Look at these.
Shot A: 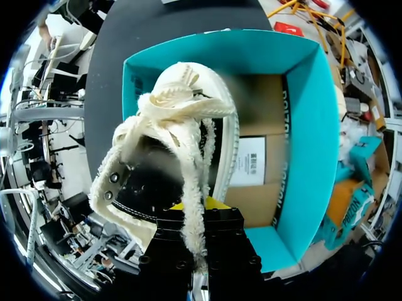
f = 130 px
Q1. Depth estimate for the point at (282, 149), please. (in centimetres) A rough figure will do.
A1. ~26 cm.

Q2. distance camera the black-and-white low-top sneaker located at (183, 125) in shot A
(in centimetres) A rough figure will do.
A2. ~9 cm.

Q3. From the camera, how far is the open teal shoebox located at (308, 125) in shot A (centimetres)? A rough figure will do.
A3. ~17 cm.

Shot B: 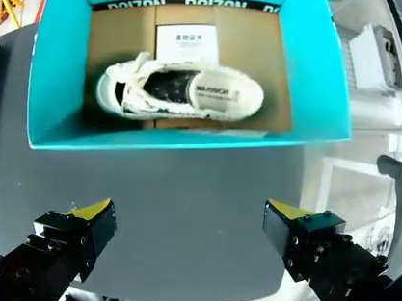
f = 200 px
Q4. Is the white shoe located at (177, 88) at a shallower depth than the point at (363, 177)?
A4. Yes.

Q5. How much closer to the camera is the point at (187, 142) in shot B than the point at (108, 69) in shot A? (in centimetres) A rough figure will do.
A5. 10 cm.

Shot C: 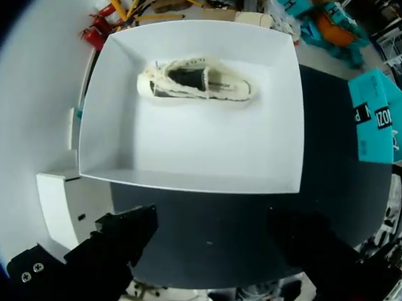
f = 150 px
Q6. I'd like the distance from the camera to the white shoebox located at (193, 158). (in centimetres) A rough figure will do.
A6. ~35 cm.

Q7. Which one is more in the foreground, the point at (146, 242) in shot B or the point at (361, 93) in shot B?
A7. The point at (146, 242) in shot B.

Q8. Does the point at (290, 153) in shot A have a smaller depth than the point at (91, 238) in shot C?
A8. No.

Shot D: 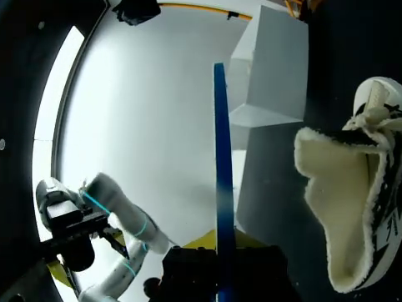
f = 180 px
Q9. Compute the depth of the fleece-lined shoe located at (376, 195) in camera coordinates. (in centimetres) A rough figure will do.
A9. ~8 cm.

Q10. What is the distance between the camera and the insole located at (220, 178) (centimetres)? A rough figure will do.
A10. ~9 cm.

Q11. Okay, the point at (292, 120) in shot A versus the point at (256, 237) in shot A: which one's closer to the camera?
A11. The point at (292, 120) in shot A.

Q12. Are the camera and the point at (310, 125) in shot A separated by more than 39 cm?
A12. No.

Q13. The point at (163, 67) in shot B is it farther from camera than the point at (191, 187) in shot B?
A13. No.

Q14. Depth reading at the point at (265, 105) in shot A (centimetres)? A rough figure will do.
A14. ~25 cm.

